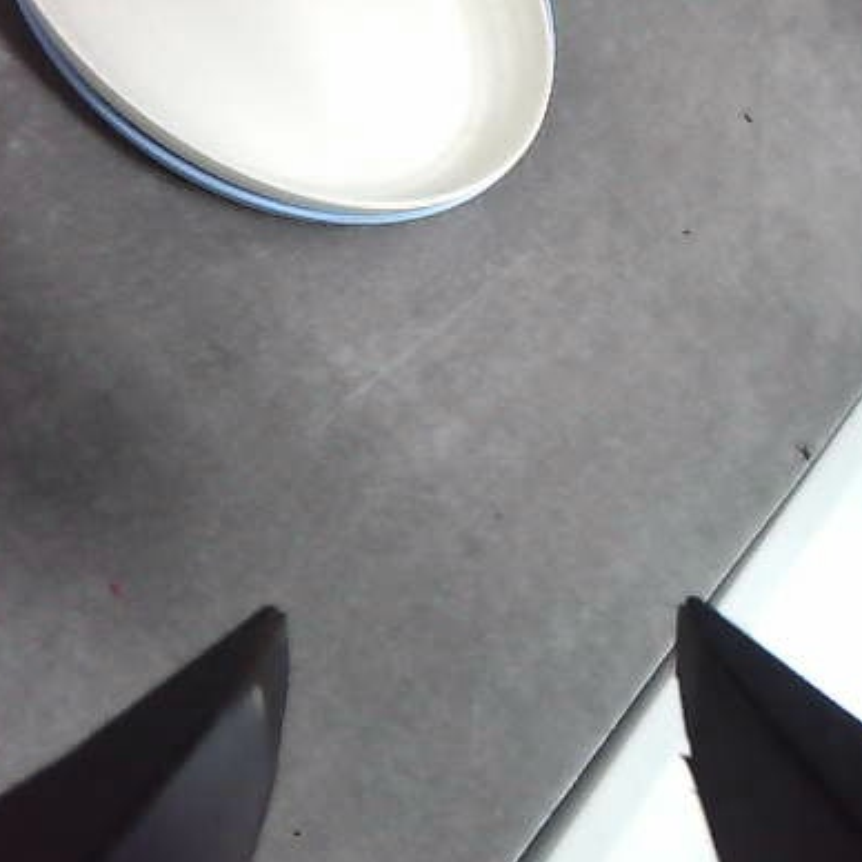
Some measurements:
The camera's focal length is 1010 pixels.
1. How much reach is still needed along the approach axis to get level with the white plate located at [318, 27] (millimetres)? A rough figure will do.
294 mm from the fingertips.
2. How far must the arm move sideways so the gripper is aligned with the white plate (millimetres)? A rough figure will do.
That's 63 mm left.
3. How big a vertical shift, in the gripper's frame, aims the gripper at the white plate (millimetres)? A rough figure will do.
About 66 mm up.
